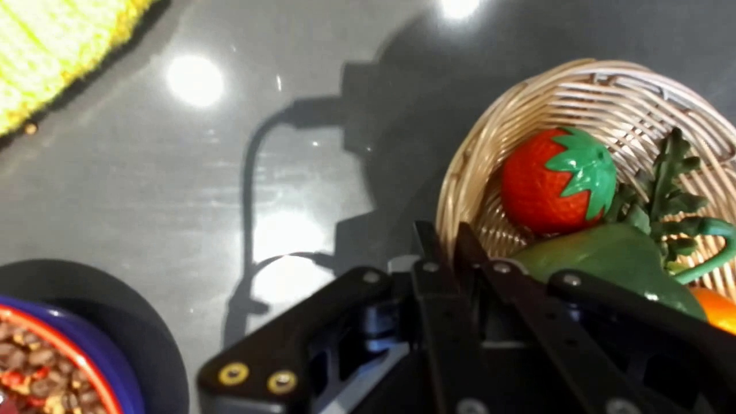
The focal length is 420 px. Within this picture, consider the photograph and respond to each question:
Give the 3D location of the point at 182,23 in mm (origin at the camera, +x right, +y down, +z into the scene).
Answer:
(-97, -96, 220)

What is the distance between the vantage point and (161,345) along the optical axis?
224 mm

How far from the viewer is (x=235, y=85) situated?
8.73 inches

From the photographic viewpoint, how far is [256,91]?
222 mm

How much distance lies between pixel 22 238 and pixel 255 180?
0.406 feet

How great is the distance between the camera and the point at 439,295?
0.106m

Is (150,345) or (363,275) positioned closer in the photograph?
(363,275)

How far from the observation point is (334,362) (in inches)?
4.05

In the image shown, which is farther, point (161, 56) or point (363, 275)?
point (161, 56)

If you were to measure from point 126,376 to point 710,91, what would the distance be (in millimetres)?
338

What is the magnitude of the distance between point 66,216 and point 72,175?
0.022 meters

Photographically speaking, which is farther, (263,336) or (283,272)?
(283,272)

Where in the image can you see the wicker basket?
(592, 98)

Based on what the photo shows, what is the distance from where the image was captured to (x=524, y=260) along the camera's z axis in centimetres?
17.4

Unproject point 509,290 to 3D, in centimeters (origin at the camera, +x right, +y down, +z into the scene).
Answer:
(3.8, 2.3, 11.6)

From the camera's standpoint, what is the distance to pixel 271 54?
222 millimetres

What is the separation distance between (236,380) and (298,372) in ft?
0.039

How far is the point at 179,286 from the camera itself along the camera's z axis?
0.223m
